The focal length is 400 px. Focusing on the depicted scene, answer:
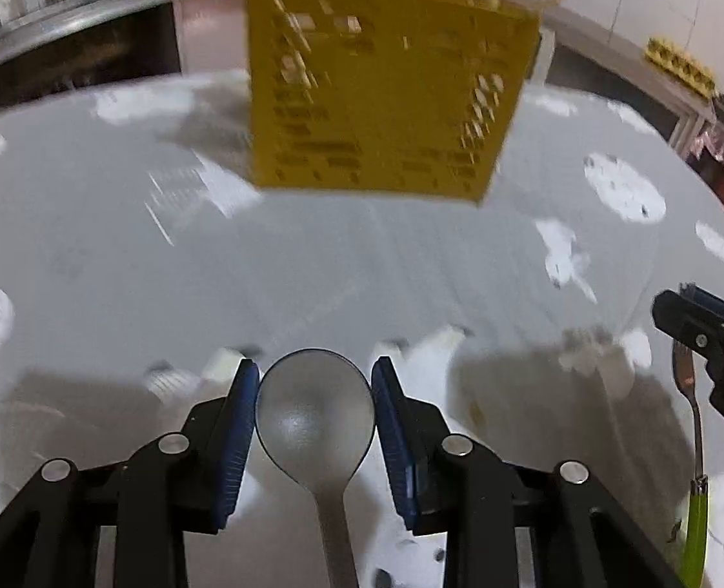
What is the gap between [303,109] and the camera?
195mm

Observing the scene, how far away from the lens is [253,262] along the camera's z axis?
0.651 ft

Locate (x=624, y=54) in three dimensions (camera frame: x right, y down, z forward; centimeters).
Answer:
(79.4, -66.7, 81.5)

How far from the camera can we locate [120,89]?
0.28 meters

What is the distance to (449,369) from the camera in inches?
6.98

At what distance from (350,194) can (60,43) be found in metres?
0.91

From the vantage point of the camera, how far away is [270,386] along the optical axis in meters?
0.11

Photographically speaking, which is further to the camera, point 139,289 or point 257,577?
point 139,289

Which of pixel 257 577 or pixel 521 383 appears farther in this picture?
pixel 521 383

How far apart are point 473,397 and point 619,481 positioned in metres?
0.09

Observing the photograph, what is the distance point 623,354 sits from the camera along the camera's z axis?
0.20 meters

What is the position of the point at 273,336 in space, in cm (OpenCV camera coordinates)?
(-3.9, 1.9, 17.6)

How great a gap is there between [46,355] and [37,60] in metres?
0.91

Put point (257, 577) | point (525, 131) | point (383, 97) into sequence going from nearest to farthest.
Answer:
point (257, 577) → point (383, 97) → point (525, 131)

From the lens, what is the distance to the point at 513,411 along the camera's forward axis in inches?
6.61

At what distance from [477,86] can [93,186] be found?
247mm

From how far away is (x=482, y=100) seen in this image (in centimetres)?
19.7
